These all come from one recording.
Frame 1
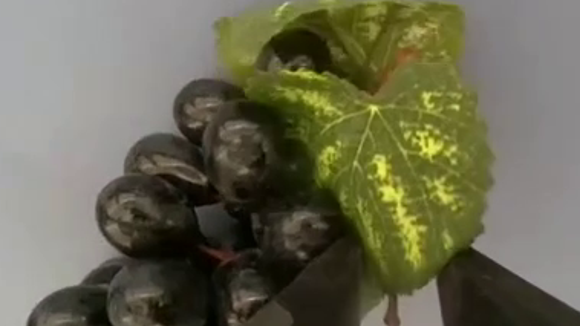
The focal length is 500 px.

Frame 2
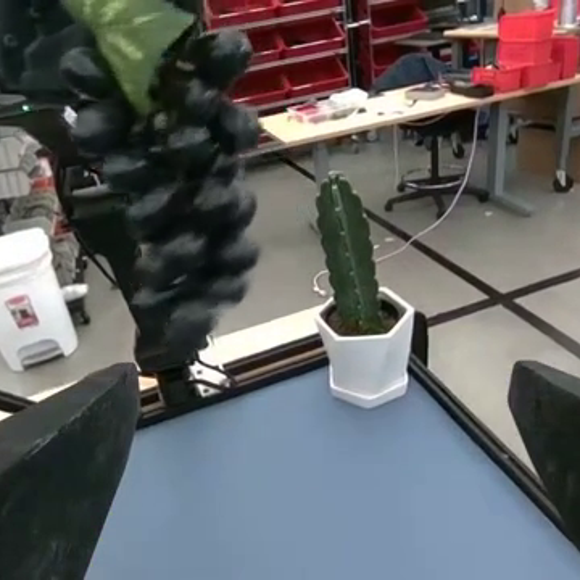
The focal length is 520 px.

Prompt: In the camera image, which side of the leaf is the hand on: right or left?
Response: right

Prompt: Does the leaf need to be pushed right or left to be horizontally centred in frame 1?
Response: left

